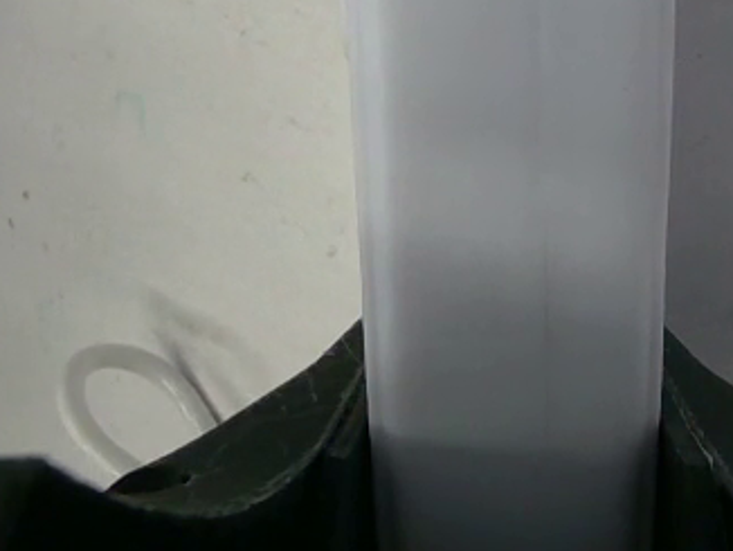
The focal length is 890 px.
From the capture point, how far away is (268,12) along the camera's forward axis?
19.8 cm

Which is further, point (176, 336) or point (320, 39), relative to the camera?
point (176, 336)

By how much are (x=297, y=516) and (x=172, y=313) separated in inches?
7.52

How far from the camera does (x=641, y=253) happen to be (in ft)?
0.26

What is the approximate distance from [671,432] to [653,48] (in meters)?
0.04

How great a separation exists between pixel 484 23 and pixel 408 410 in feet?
0.12

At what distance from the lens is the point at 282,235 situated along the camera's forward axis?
0.21 meters

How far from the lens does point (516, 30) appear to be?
0.07 meters

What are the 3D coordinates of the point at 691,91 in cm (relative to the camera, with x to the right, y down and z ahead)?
(5.3, -3.0, 13.8)

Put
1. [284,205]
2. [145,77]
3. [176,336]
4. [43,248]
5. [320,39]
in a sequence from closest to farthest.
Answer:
[320,39]
[284,205]
[145,77]
[176,336]
[43,248]

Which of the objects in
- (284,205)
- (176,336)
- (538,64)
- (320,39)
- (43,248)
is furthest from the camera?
(43,248)

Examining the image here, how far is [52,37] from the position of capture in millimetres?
256

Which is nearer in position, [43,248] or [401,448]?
[401,448]

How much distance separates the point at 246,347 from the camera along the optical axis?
235 mm

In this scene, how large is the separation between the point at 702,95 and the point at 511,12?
7.6cm

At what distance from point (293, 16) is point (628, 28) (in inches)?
5.18

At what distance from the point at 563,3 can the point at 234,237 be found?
0.16 meters

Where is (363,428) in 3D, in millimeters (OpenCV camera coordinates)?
(0, 16, 94)

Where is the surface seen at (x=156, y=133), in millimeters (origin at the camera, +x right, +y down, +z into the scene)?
(-53, -37, 237)

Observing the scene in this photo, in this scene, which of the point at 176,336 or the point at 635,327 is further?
the point at 176,336

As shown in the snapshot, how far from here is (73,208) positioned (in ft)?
0.89

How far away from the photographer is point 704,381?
99 mm

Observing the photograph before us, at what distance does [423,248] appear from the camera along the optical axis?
82 millimetres
